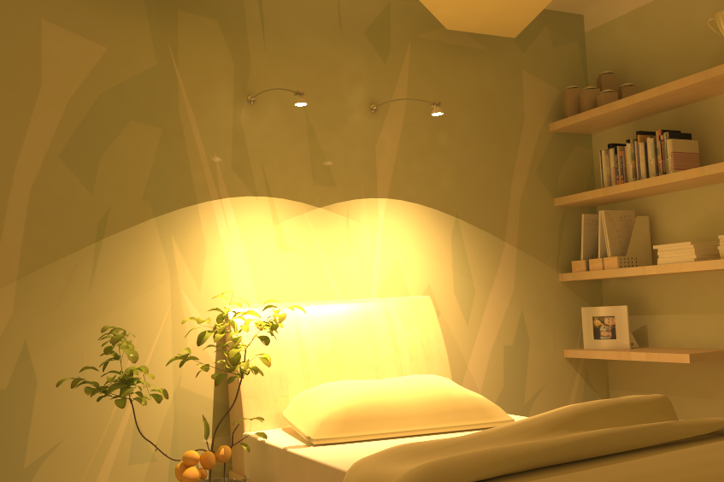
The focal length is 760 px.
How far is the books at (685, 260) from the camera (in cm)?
343.5
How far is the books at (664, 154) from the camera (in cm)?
354.7
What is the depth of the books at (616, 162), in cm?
380.7
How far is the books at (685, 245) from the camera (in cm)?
344.3
